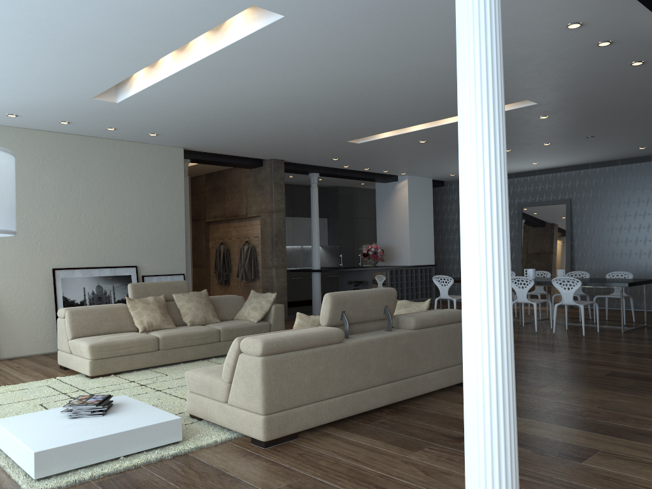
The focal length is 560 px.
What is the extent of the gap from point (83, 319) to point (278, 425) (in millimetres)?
3570

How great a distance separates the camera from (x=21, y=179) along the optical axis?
740cm

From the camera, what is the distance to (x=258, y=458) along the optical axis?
345cm

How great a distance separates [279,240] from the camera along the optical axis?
33.7 ft

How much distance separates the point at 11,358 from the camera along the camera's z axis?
726 centimetres

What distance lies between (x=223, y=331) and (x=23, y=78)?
343cm

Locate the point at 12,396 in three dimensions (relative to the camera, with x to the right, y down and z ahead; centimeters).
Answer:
(-283, 138, 509)

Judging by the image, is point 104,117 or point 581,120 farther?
point 581,120

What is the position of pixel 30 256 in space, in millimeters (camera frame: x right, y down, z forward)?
(-3896, 155, 7438)

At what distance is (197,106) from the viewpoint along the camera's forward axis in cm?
658

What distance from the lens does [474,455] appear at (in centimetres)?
197

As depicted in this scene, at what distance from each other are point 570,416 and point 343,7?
3403mm

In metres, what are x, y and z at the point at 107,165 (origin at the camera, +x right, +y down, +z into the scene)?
(-3.16, -1.14, 8.17)

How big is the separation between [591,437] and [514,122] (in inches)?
202

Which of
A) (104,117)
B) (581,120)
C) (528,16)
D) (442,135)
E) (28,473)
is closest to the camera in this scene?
(28,473)

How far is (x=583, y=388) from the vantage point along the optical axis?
5000 millimetres

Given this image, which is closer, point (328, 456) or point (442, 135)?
point (328, 456)

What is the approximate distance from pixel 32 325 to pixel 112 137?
2.81m

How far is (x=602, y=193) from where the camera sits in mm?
11502

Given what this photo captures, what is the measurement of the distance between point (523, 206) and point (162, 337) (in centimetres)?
915

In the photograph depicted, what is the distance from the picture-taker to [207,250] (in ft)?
39.3

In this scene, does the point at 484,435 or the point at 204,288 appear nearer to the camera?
the point at 484,435

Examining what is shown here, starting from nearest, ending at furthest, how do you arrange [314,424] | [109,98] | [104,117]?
[314,424]
[109,98]
[104,117]
